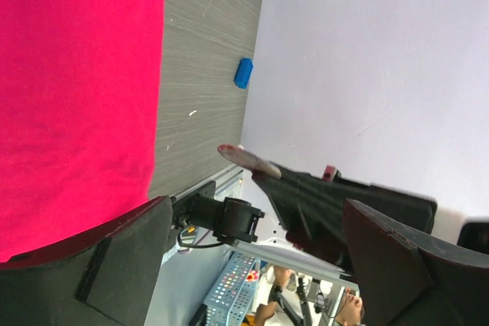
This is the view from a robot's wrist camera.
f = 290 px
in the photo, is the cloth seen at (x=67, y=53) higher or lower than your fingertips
higher

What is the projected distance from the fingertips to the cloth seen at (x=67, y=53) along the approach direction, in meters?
roughly 0.180 meters

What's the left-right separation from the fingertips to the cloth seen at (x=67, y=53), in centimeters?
left by 18.3 centimeters

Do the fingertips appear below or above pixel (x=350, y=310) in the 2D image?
above

